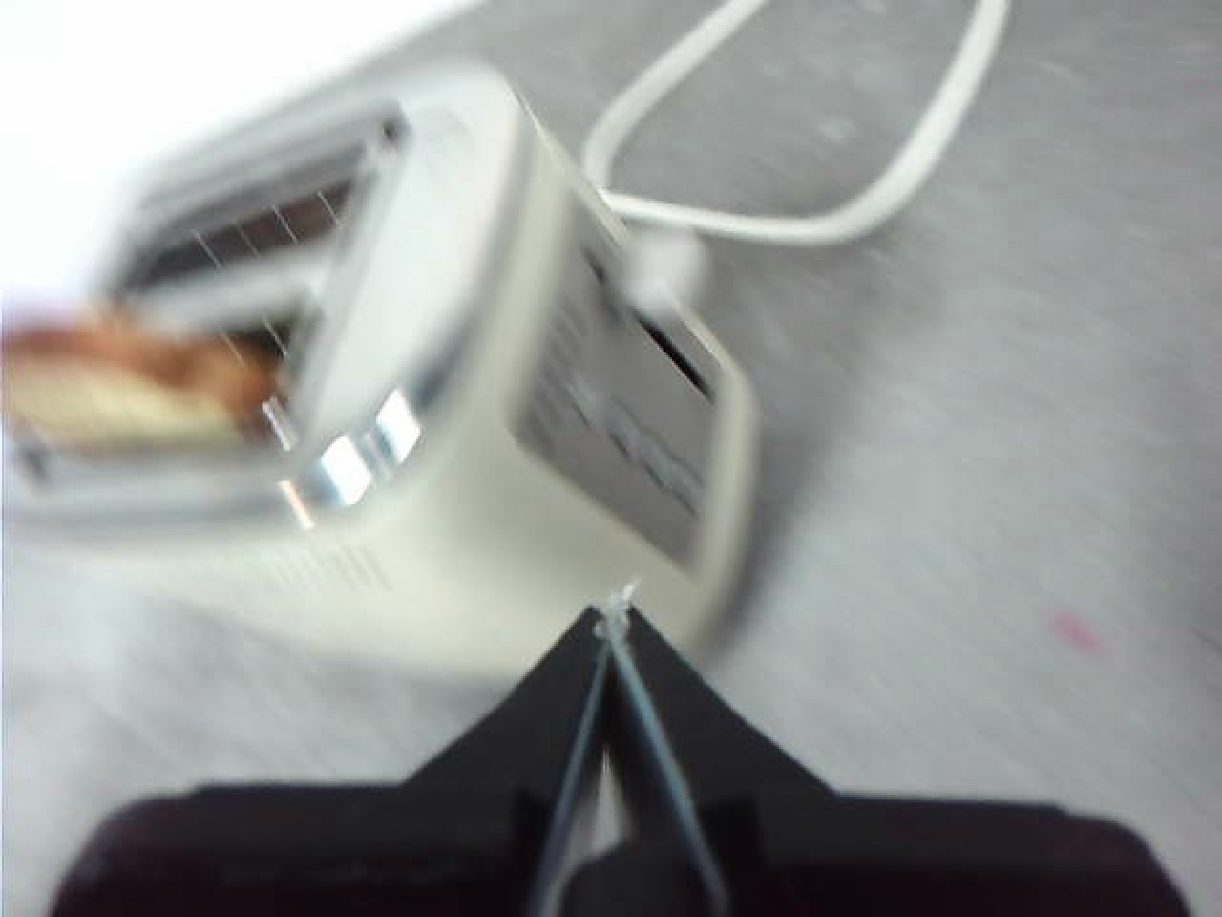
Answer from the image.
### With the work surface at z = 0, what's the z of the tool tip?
19.0 cm

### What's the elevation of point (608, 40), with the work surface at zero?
0.0 cm

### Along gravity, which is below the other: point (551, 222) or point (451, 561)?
point (451, 561)

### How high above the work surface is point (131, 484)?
18.5 cm

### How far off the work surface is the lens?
30.0 cm

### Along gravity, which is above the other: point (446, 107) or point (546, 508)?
point (446, 107)

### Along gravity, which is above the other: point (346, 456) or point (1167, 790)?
point (346, 456)

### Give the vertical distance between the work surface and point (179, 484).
18.4 cm

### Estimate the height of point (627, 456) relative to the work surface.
10.1 cm

